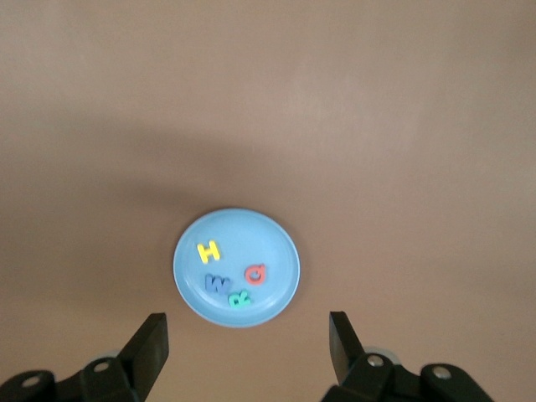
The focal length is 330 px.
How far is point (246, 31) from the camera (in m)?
0.444
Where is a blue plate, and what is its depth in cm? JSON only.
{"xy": [237, 260], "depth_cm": 52.0}
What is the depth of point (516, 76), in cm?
45.2
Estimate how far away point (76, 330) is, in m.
0.553
